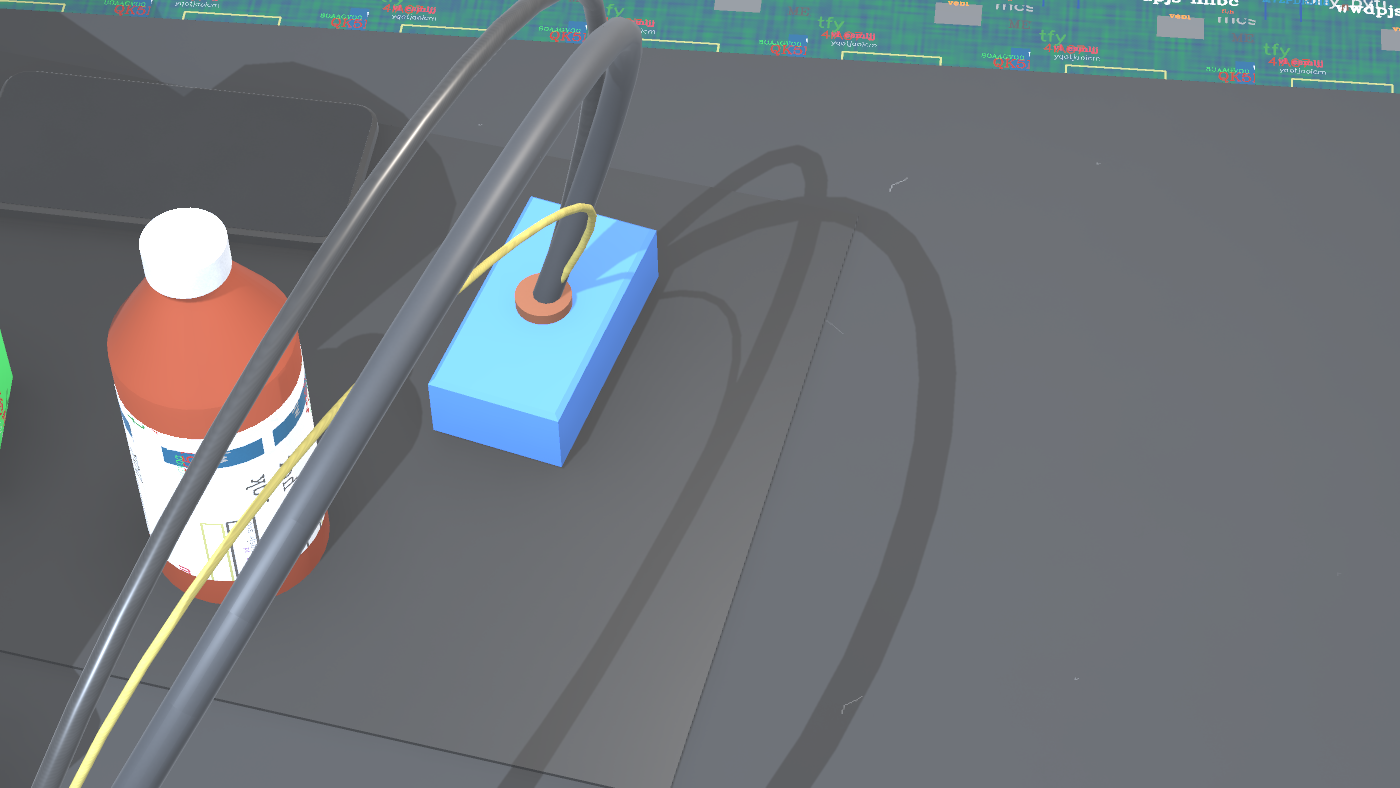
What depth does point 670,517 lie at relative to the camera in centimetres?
132.8

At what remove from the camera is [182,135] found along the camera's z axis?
4.740 feet

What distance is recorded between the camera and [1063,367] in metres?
1.37

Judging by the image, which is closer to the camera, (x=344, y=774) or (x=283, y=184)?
(x=344, y=774)

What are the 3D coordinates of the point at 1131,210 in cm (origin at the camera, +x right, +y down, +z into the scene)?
(17.4, -7.4, 142.3)

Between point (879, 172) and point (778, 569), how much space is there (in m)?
0.20

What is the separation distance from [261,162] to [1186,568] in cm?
41.2

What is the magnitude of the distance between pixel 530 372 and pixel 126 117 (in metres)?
0.23

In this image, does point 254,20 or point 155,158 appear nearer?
point 155,158

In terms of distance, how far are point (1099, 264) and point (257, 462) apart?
362 millimetres

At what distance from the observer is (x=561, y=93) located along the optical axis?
3.356ft

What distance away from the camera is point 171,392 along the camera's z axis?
3.985ft

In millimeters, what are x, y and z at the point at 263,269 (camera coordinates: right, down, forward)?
(-175, -50, 1409)

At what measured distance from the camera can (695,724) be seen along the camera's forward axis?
1271mm

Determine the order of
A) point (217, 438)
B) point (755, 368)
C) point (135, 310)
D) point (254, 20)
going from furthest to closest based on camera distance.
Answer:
point (254, 20) > point (755, 368) > point (135, 310) > point (217, 438)

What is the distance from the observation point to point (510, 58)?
4.866 feet

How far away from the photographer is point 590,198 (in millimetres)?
1305
